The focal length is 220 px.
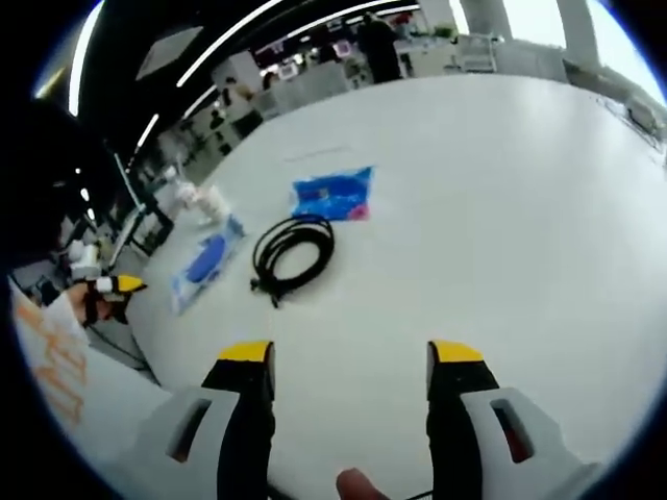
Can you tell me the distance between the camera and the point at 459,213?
23.4 centimetres

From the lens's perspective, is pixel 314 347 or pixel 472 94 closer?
pixel 314 347

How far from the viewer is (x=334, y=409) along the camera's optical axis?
0.505ft

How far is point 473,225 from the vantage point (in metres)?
0.216

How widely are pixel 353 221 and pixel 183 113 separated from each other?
4970mm

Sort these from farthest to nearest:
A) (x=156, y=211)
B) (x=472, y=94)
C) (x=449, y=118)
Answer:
(x=156, y=211) → (x=472, y=94) → (x=449, y=118)

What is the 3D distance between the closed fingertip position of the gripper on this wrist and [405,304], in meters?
0.082

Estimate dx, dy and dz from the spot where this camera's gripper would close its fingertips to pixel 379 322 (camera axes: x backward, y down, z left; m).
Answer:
(-0.066, 0.017, -0.022)

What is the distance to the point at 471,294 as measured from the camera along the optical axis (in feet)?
0.573

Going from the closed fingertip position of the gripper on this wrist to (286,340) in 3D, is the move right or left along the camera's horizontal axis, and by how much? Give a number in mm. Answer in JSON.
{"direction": "left", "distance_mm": 74}

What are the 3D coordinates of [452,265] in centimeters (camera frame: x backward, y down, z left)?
(-20.0, 2.1, -10.7)

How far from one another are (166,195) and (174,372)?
2.163 metres

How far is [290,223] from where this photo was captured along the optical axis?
342mm

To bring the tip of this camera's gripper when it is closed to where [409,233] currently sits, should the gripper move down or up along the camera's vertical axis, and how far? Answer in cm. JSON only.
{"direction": "up", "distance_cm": 6.7}

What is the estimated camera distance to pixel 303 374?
18.5cm

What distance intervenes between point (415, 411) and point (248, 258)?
30.6 cm

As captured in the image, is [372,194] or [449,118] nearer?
[372,194]

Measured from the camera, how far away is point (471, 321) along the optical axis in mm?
160

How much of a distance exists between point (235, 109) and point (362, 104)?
321.8 cm

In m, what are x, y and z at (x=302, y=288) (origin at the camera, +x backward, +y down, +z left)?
(-0.252, 0.051, 0.048)

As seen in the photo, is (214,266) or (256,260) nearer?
(256,260)

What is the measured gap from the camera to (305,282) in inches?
9.38

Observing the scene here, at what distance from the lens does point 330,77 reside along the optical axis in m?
0.891

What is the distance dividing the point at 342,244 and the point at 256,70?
4.086 metres

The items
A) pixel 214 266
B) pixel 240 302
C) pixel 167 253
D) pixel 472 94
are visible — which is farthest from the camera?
pixel 167 253

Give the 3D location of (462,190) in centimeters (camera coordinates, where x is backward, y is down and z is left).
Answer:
(-25.3, -7.0, -15.3)

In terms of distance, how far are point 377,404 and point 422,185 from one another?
0.873ft
